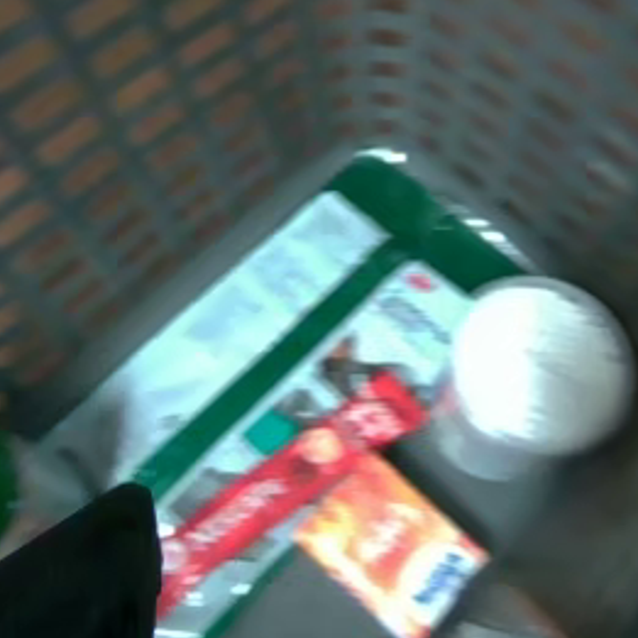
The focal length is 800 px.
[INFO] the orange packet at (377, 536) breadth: 5.1 centimeters
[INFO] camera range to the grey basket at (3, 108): 29.2 centimeters
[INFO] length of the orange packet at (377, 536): 7.4 centimeters
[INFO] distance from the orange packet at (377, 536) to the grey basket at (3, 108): 23.6 centimeters
